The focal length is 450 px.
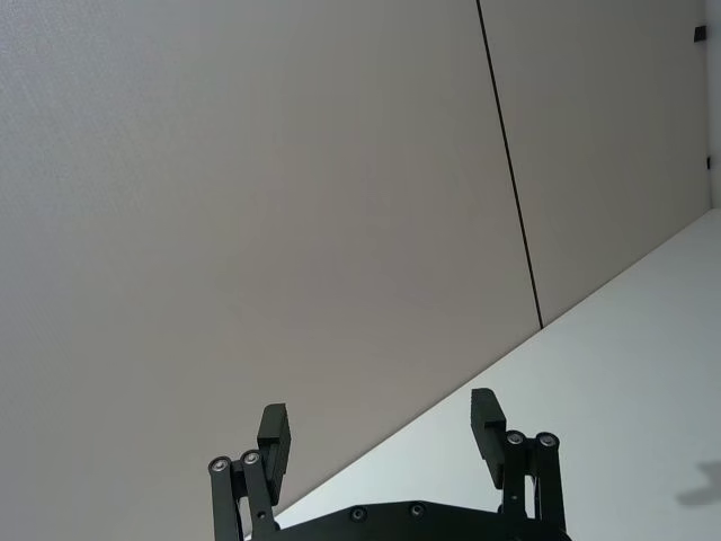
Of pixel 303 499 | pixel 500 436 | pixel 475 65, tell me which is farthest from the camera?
pixel 475 65

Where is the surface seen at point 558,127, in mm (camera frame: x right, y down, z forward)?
(216, -150, 487)

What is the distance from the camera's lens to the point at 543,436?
0.509 feet

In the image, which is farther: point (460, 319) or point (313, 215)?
point (460, 319)

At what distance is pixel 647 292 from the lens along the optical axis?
516mm

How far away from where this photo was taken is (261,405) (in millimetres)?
349

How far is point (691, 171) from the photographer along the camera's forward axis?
0.642m

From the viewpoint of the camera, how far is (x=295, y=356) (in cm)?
35.9

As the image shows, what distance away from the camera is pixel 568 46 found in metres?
0.481

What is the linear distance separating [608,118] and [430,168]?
0.280 m

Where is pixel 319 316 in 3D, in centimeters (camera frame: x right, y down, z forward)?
(-3.6, 4.3, 36.6)

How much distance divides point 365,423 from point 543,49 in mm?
419

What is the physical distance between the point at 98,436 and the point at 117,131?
0.662 feet

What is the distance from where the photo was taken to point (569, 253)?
521 millimetres

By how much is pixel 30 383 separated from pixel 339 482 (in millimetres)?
241

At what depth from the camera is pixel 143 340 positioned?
0.990ft

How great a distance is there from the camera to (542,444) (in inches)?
6.00

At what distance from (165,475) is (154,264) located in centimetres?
15.3

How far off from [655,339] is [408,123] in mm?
320

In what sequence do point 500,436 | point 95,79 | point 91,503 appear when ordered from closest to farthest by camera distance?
point 500,436, point 95,79, point 91,503

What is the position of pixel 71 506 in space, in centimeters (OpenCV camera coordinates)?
(-19.2, 16.0, 29.0)

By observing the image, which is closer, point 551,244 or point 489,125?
point 489,125

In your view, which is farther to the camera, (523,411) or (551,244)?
(551,244)
